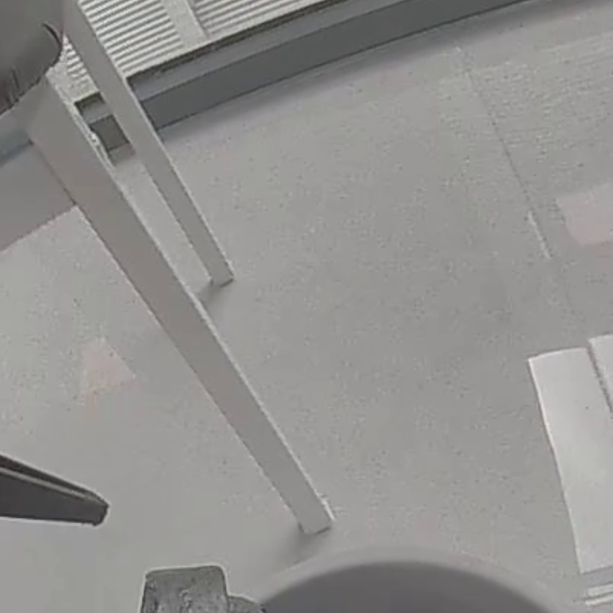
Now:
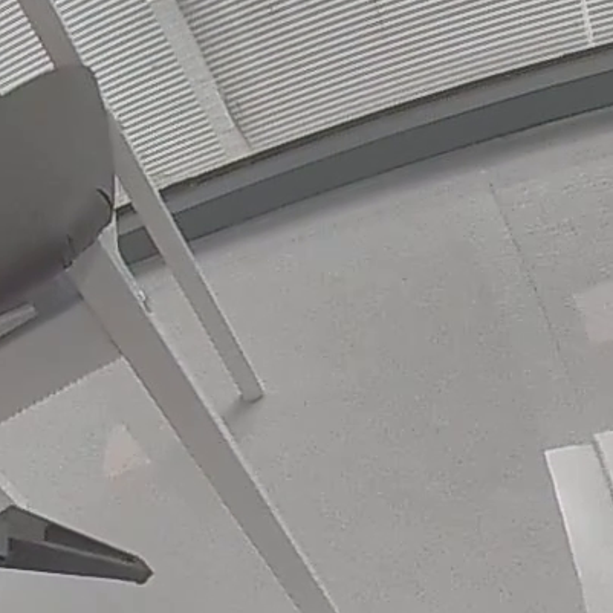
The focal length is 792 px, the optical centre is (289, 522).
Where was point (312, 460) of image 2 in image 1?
[285, 344]
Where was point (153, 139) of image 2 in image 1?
[117, 33]
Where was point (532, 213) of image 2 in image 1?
[509, 93]
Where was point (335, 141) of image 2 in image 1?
[304, 25]
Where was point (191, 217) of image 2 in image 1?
[159, 105]
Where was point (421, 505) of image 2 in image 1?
[397, 384]
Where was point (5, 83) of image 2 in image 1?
out of view
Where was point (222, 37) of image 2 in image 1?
out of view
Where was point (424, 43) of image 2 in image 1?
out of view
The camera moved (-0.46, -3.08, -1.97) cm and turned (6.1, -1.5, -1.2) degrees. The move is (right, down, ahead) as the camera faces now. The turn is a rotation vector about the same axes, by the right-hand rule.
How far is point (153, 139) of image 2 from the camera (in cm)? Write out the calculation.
Match in image 1: (117, 33)
Lens distortion: too large to triangulate
Depth: about 118.0 cm
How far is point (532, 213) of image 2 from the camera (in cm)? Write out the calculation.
Match in image 1: (509, 93)
Lens distortion: too large to triangulate
Depth: about 95.8 cm
